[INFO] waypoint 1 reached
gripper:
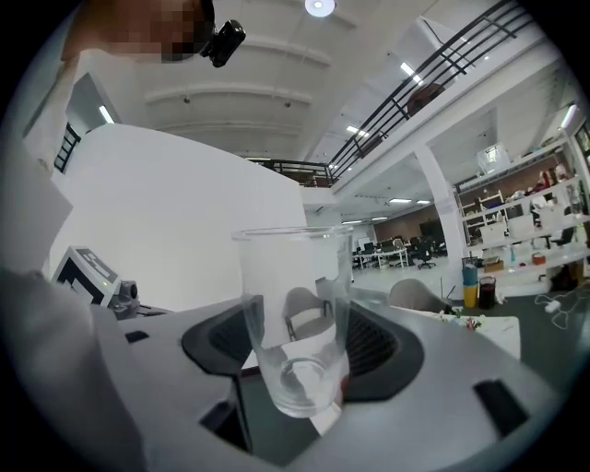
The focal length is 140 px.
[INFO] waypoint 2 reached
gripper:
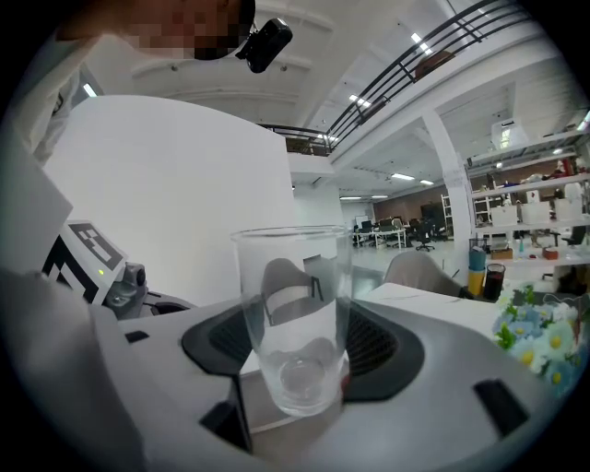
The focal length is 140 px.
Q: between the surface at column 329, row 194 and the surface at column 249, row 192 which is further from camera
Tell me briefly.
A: Probably the surface at column 329, row 194.
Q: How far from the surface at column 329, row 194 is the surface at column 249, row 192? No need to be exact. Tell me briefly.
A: About 4.2 m apart.
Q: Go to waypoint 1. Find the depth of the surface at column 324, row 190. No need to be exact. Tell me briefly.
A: Looks like 3.7 m.
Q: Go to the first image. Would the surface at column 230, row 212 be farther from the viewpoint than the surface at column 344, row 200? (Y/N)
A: N
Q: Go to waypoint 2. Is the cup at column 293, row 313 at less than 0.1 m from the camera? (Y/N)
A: Y
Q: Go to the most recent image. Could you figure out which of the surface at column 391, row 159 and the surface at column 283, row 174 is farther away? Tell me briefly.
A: The surface at column 391, row 159 is farther.
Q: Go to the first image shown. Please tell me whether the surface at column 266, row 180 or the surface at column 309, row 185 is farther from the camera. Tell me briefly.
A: My answer is the surface at column 309, row 185.
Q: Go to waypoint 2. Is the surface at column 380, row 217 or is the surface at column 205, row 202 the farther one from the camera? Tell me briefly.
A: The surface at column 380, row 217 is more distant.
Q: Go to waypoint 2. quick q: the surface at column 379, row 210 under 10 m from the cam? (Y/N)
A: Y
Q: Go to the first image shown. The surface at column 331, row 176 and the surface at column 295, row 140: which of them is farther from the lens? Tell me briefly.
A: The surface at column 295, row 140.
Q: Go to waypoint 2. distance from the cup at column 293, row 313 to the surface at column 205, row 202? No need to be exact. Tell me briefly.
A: Estimated: 1.2 m.
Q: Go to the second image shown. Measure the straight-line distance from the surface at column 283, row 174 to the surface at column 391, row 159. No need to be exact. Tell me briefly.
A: They're about 3.5 m apart.
